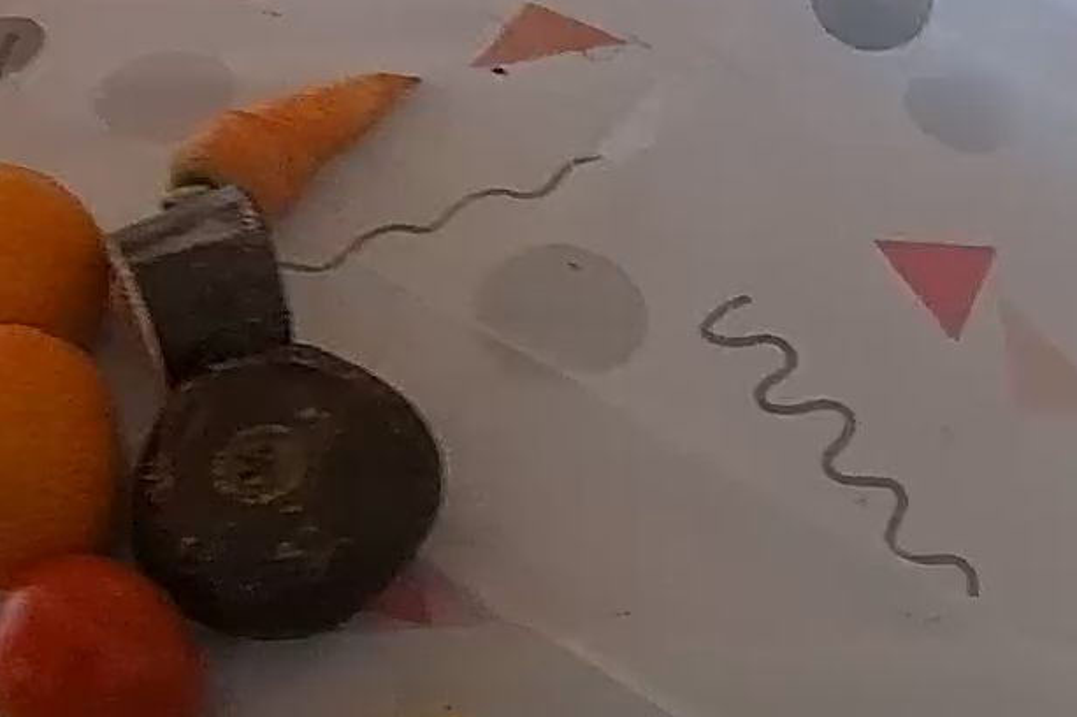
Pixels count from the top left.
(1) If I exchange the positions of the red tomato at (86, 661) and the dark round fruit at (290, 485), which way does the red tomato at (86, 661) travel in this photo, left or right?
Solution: right
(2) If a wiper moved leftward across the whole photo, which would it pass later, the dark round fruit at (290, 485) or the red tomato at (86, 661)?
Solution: the red tomato
